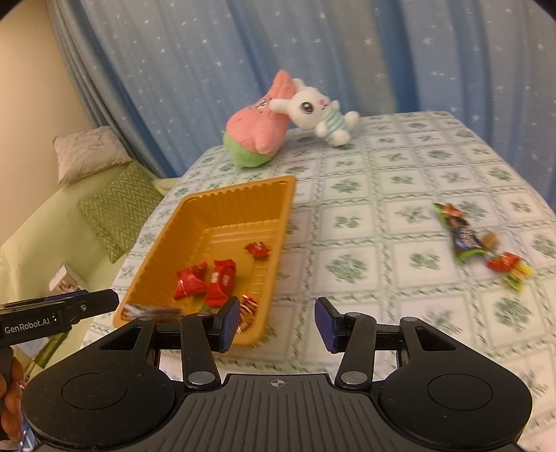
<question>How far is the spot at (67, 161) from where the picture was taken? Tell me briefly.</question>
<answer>The camera depth at the spot at (67, 161) is 39.2 inches.</answer>
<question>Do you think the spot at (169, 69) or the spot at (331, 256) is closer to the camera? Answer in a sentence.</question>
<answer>In this photo, of the spot at (169, 69) and the spot at (331, 256), the one closer to the camera is the spot at (331, 256).</answer>
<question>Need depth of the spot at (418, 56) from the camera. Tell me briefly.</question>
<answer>The spot at (418, 56) sits 21.3 inches from the camera.</answer>
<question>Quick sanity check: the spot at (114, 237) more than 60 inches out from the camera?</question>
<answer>No</answer>
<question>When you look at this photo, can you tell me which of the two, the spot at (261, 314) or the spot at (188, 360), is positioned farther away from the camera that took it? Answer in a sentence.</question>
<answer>Depth comparison of the spot at (261, 314) and the spot at (188, 360): the farther is the spot at (261, 314).</answer>
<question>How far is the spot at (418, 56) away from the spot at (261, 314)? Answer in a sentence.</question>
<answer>The distance from the spot at (418, 56) to the spot at (261, 314) is 32.0 inches.</answer>
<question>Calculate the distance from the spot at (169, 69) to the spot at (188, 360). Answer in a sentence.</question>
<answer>The spot at (169, 69) and the spot at (188, 360) are 48.2 inches apart.</answer>
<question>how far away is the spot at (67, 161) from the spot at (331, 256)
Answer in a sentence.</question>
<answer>Measured in 3D, the distance from the spot at (331, 256) to the spot at (67, 161) is 56.1 inches.</answer>
